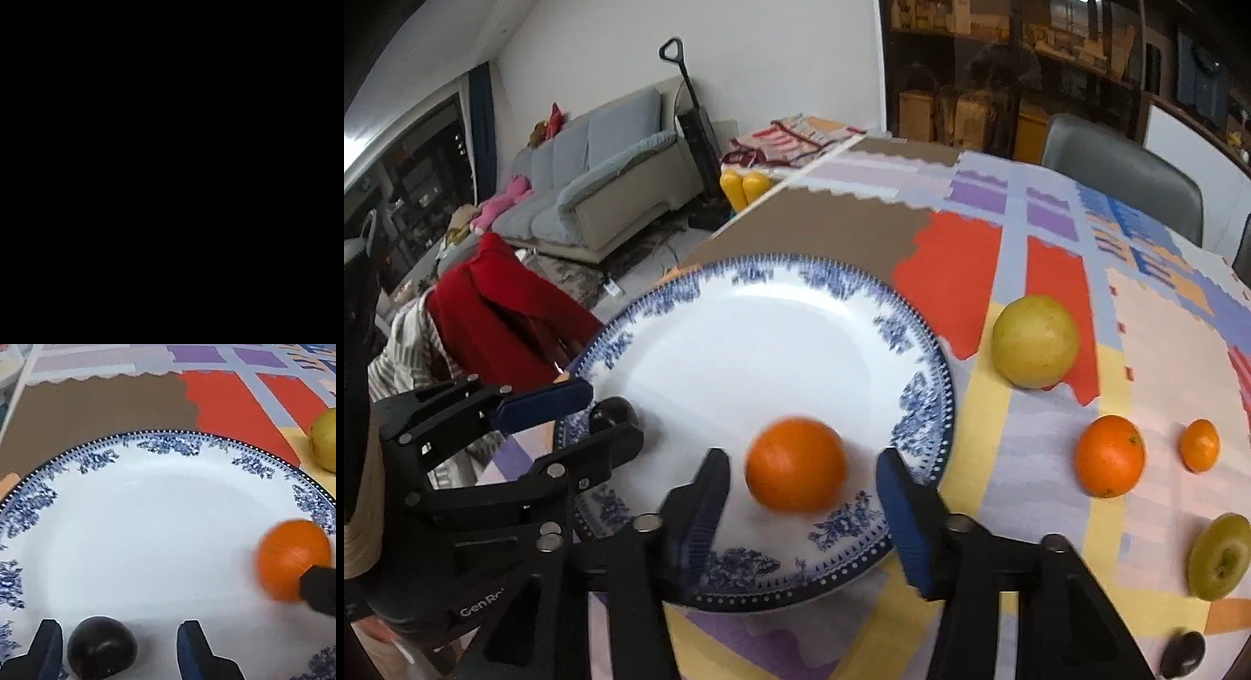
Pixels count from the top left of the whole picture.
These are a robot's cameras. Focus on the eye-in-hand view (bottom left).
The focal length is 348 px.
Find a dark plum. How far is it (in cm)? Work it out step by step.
Position in the image: (102, 647)
Edges: (75, 674), (125, 625)
Size in the image = √((125 - 75)² + (674 - 625)²) = 70 px
Real size ≈ 2.7 cm
Depth = focal length × real size / size in the image = 348 × 2.7 / 70 = 13.4 cm
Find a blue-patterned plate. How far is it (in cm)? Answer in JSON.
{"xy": [23, 520], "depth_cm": 19.3}
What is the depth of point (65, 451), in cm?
22.9
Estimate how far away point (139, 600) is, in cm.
16.5
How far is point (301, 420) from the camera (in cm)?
27.7
